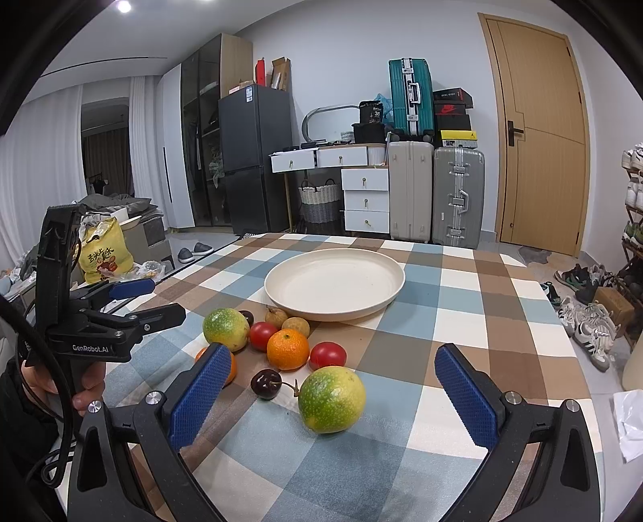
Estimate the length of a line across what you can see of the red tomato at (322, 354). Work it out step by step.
Real size ≈ 3.6 cm
Edges: (310, 357), (345, 351)
Size in pixels = √((345 - 310)² + (357 - 351)²) = 36 px
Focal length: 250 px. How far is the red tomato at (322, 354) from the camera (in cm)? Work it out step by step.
Depth = focal length × real size / size in pixels = 250 × 3.6 / 36 = 25.0 cm
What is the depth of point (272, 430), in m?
0.186
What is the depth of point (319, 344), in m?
0.249
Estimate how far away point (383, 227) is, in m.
1.976
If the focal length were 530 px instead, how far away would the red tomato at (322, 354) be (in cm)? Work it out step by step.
Depth = focal length × real size / size in pixels = 530 × 3.6 / 36 = 53.0 cm
